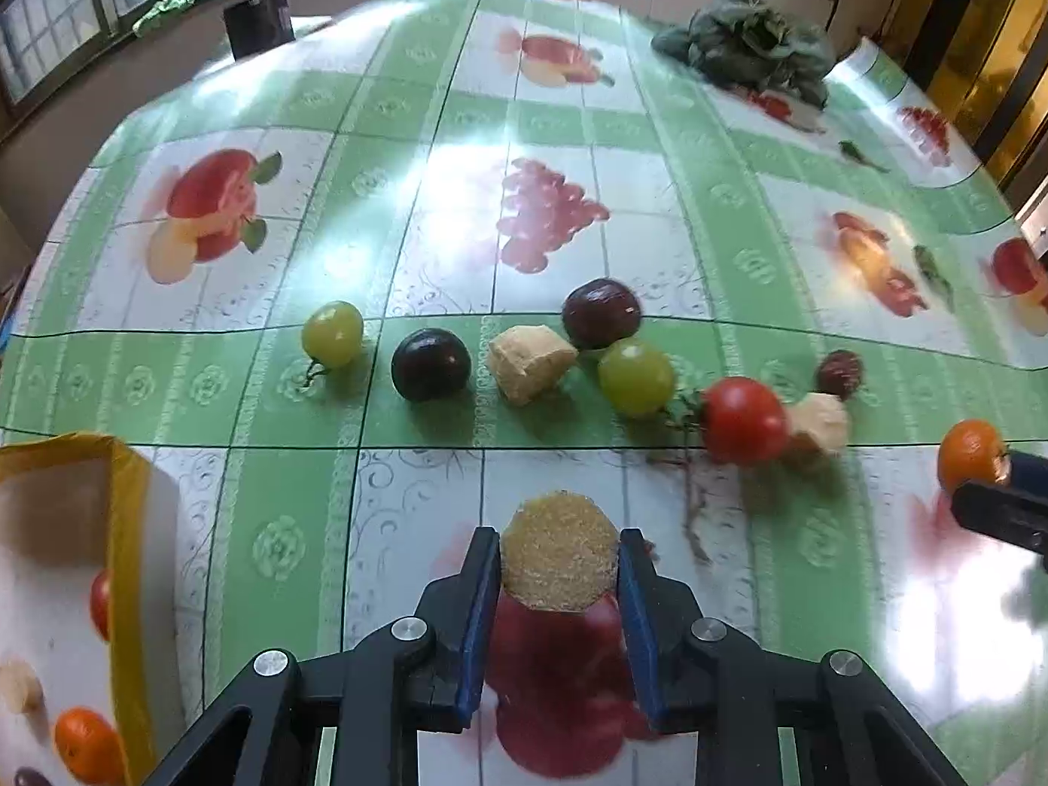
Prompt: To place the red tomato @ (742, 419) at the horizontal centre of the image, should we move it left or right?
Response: left

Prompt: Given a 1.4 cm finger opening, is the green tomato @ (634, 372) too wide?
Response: yes

